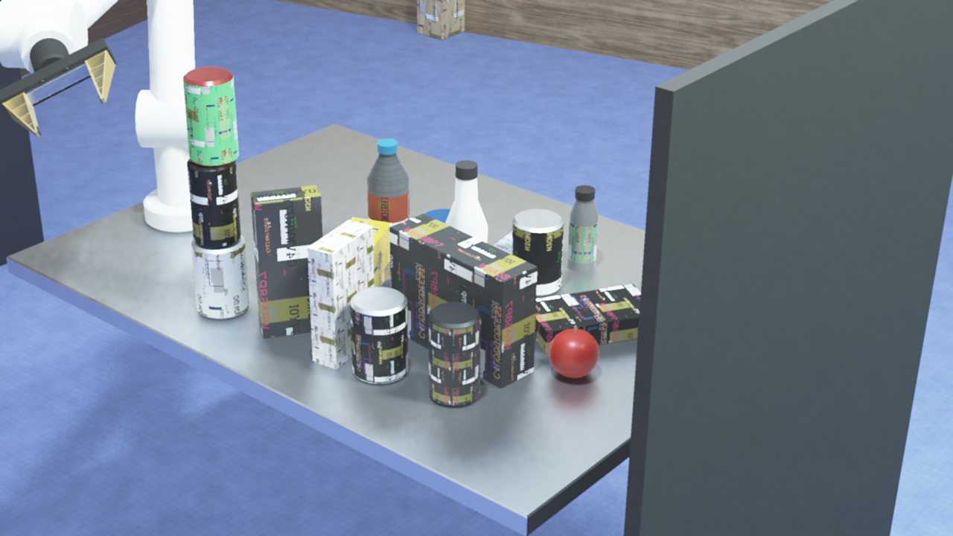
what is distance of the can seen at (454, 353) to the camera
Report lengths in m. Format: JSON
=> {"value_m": 1.87}
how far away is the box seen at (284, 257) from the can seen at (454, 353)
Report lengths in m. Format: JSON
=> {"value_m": 0.30}
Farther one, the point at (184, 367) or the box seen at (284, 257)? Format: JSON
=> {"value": "point at (184, 367)"}
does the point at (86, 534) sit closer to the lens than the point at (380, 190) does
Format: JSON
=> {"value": false}
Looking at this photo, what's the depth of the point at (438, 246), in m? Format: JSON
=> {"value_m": 1.96}
